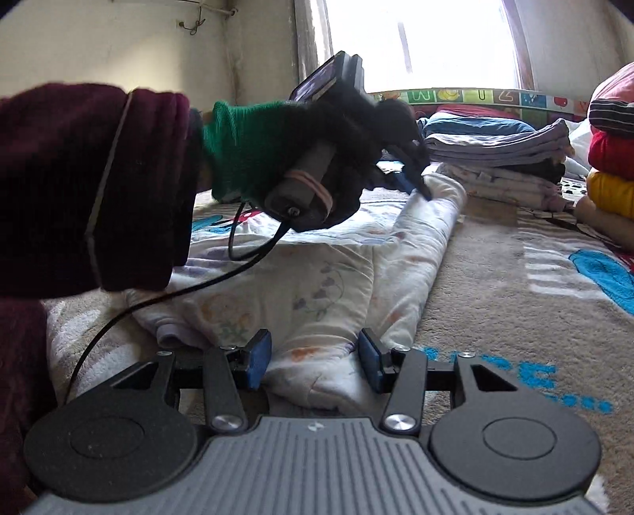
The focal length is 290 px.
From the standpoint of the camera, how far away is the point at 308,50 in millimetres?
1581

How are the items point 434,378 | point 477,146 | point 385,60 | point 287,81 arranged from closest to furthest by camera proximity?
point 434,378 < point 477,146 < point 385,60 < point 287,81

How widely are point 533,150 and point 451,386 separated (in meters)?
0.46

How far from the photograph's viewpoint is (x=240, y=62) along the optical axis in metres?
2.01

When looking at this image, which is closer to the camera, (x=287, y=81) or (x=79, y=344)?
(x=79, y=344)

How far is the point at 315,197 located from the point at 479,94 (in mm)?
1689

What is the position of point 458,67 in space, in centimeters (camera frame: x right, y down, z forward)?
(88.8, -123.6, 134.2)

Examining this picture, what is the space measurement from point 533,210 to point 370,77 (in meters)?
1.74

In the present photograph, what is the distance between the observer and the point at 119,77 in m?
1.36

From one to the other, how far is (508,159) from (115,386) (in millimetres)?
526

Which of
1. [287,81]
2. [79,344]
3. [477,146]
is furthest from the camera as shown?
[287,81]

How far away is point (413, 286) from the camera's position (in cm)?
18.6

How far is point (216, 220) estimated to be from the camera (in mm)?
522

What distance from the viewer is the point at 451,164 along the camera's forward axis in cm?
46.0

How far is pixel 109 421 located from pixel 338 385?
0.275 ft

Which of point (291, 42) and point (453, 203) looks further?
point (291, 42)

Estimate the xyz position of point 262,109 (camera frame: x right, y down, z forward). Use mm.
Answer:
(-36, -112, 185)

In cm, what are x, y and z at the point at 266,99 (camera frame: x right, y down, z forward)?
(-37.4, -133.5, 203.7)

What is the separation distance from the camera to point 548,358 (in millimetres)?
121

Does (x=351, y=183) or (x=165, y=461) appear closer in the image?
(x=165, y=461)

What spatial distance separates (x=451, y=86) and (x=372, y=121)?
5.265ft

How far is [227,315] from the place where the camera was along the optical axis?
0.16 metres

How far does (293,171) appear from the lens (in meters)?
0.18
